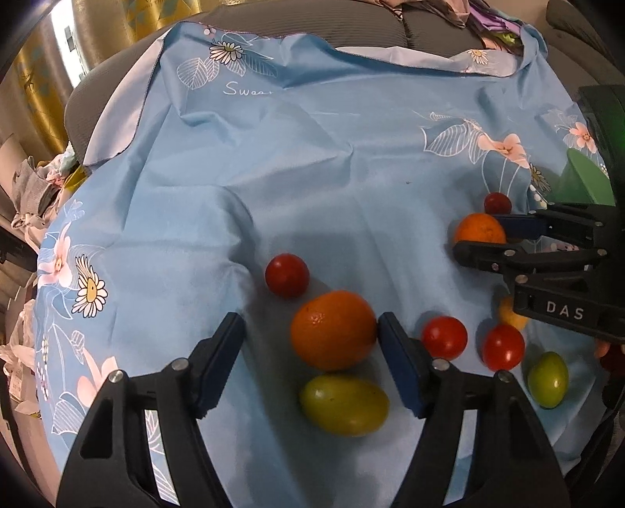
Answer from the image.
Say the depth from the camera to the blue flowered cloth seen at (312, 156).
178 mm
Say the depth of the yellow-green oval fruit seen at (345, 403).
94 mm
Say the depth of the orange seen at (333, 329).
104 mm
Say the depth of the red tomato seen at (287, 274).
140 mm
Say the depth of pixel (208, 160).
225 mm
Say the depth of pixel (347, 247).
171 mm
